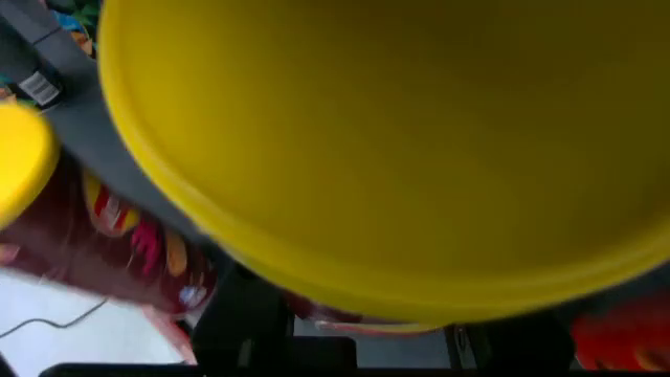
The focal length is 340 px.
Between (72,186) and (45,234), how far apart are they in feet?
0.068

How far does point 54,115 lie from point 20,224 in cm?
38.5

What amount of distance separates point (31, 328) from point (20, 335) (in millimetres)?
12

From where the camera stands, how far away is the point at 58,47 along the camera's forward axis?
0.480 m

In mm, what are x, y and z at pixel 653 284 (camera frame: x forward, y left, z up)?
(297, -282, -84)

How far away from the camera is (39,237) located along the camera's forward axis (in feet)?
0.434

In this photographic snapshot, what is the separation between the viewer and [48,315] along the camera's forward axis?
34.8cm

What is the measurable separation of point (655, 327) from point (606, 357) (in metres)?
0.047

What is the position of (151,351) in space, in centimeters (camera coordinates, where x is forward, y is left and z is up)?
(31.6, 16.8, -15.1)

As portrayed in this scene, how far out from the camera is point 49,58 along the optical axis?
47.0cm

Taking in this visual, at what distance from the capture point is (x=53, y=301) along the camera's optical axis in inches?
13.90

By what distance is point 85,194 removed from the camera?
0.149 meters

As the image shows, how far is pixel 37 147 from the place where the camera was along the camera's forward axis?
0.126 m

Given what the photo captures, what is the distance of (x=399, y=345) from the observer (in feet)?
0.931

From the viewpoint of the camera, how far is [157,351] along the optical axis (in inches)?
12.40

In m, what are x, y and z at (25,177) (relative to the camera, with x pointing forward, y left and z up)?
(0.121, 0.109, 0.004)
